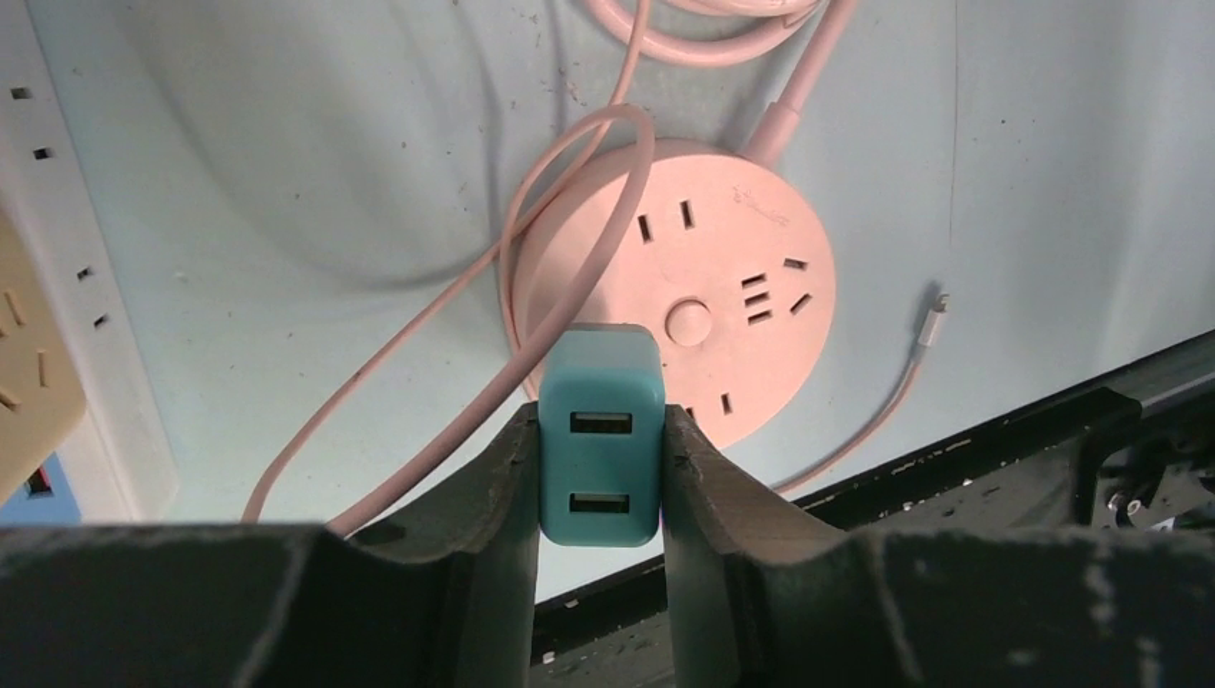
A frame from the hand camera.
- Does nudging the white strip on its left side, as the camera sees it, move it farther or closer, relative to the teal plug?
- closer
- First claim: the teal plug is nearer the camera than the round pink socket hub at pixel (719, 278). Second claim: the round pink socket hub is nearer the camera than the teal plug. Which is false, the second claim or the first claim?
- the second claim
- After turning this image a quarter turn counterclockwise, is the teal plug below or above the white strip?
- above
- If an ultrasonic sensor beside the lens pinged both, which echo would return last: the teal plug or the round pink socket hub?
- the round pink socket hub
